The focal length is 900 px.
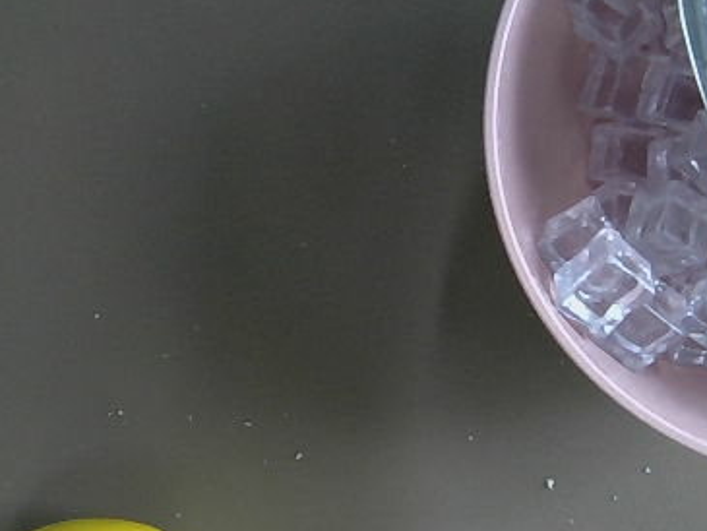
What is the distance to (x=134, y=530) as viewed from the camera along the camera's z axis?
0.330 metres

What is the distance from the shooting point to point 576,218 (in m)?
0.293

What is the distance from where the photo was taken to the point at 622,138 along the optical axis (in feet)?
1.024

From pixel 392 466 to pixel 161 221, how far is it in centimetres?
13.3

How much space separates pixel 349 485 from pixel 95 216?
0.485 ft

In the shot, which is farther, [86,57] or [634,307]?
[86,57]

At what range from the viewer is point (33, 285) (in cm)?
36.7

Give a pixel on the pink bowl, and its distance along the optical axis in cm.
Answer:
[510, 148], 26.7 cm

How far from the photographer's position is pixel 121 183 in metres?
0.364

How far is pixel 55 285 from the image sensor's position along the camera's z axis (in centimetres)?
36.6

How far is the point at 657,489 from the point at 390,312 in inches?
4.90

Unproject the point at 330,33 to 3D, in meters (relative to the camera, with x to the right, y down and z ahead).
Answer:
(-0.009, -0.090, 0.355)

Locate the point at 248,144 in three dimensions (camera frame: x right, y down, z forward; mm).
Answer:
(-41, -47, 358)

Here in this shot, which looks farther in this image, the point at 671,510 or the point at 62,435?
the point at 62,435

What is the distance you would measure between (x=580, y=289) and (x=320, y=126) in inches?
5.17

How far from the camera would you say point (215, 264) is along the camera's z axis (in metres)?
0.359

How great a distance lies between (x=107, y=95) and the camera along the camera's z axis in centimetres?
36.4

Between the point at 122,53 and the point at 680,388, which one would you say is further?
the point at 122,53
